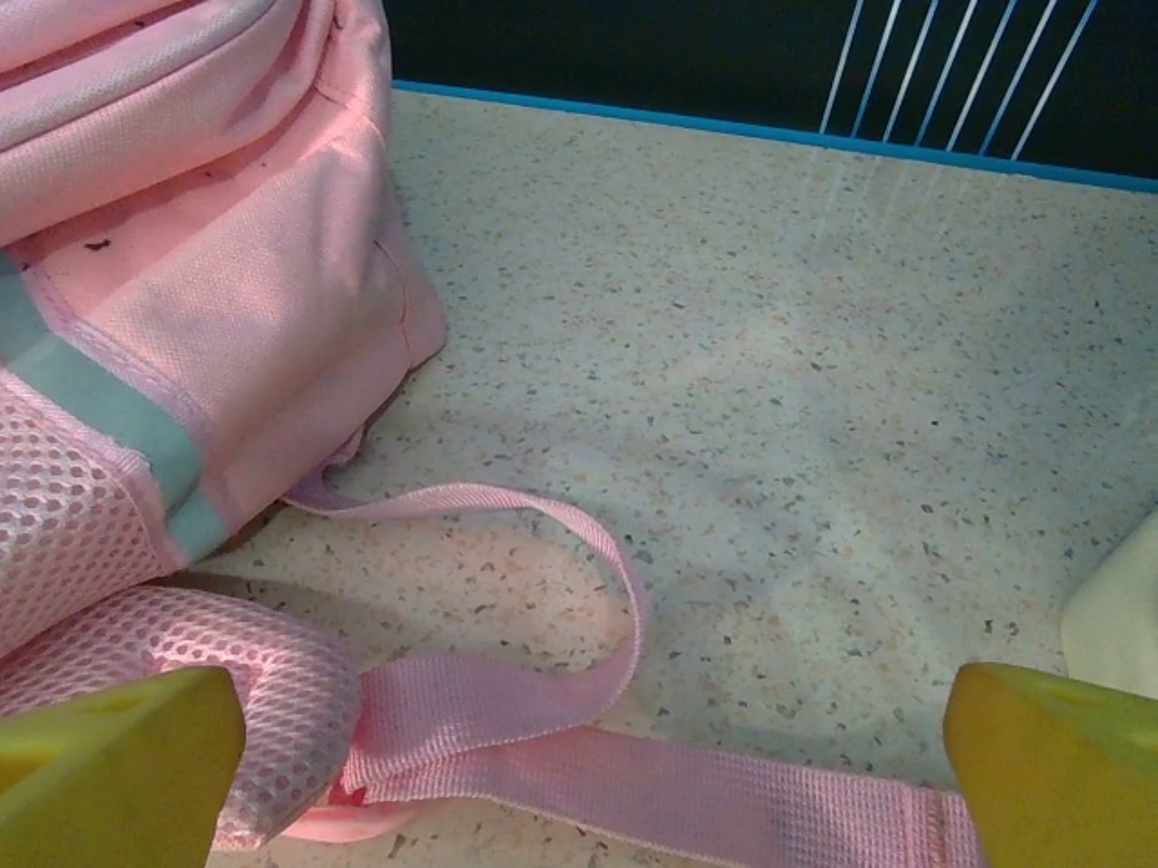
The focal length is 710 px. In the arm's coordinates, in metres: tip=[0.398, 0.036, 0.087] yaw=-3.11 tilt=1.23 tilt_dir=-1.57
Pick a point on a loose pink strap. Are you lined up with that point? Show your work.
Loose pink strap: at (597, 724)
Spot straight below the gripper: (566, 858)
Offset right in the picture ≈ 0.007 m
Offset up in the picture ≈ 0.028 m
Picture right, in the arm's axes = (cos(yaw), sin(yaw)) = (cos(-3.11), sin(-3.11)) = (-1.000, -0.032)
Picture up, in the arm's axes = (-sin(yaw), cos(yaw)) = (0.032, -1.000)
Move = offset right * picture right + offset up * picture up = 0.007 * (-1.000, -0.032) + 0.028 * (0.032, -1.000) = (-0.006, -0.028) m
Target = tip + move = (0.398, 0.036) + (-0.006, -0.028) = (0.392, 0.008) m
Length of the move = sqrt((-0.006)^2 + (-0.028)^2) = 0.029 m
Lined up (within 0.02 m)? 0.029 >= 0.02, so no
